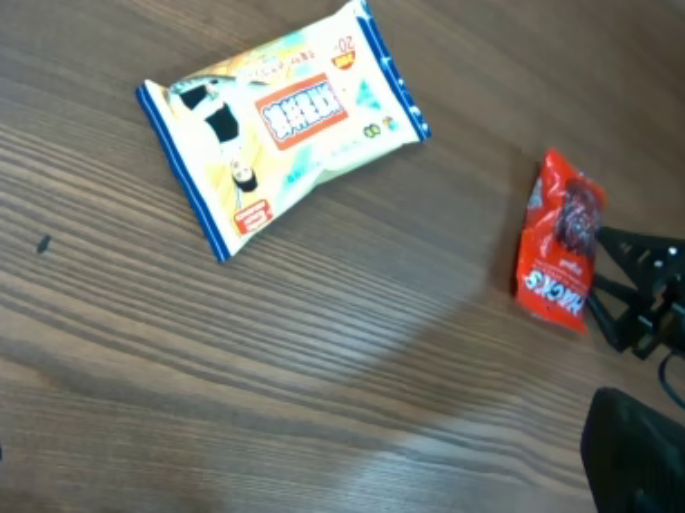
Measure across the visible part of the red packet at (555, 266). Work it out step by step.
Physical size ≈ 16.0 cm
Edges: (546, 320), (572, 168)
Apparent size = √((572 − 546)² + (320 − 168)²) = 154 px
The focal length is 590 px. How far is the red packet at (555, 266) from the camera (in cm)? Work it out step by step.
Distance from the camera = focal length × physical size / apparent size = 590 × 16.0 / 154 = 61.3 cm
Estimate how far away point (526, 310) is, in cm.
57.7
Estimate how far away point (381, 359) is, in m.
0.488
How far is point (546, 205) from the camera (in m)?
0.578
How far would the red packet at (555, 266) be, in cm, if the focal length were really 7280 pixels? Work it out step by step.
Distance from the camera = focal length × physical size / apparent size = 7280 × 16.0 / 154 = 756.4 cm
